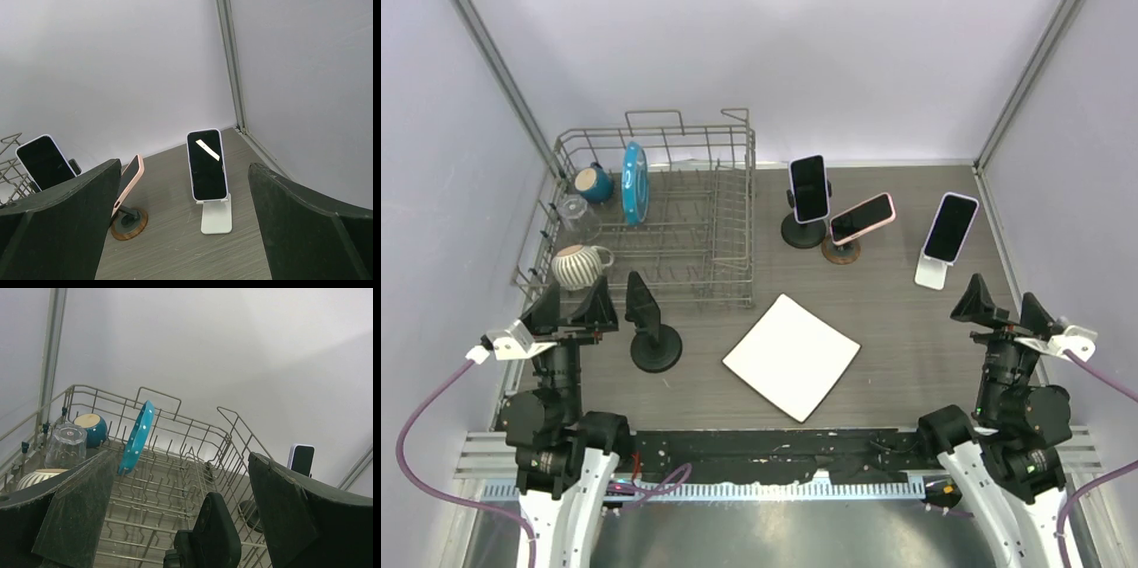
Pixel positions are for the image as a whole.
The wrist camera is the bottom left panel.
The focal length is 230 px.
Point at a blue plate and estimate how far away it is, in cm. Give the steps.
Pixel: (135, 438)
Opposite edges: (123, 475), (152, 403)
Span in the image = √((152 - 123)² + (475 - 403)²) = 78 px
Real span ≈ 17.7 cm
Depth = focal length × real span / span in the image = 230 × 17.7 / 78 = 52.2 cm
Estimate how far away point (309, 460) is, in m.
0.554
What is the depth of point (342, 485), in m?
0.926
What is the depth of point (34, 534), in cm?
6.9
